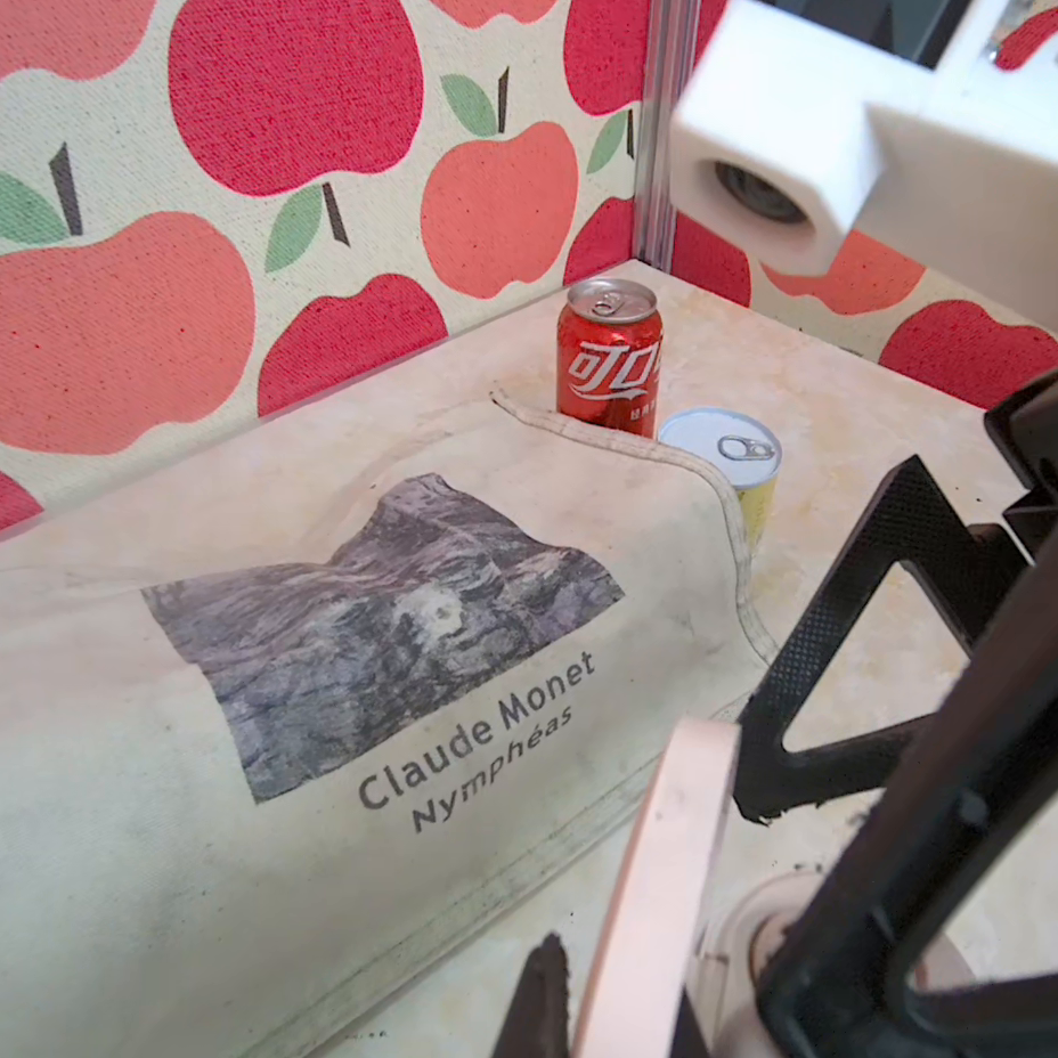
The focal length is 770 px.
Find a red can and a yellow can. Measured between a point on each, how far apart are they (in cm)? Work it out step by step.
Red can: at (609, 318), depth ≈ 44.3 cm
Yellow can: at (731, 441), depth ≈ 46.1 cm
Gap across the image ≈ 9.8 cm
Depth gap = 46.1 - 44.3 = 1.8 cm
Total distance = √(gap across the image² + depth gap²) = √(9.8² + 1.8²) = 10.0 cm
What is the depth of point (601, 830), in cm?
33.5
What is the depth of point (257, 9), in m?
0.480
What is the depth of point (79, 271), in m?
0.462
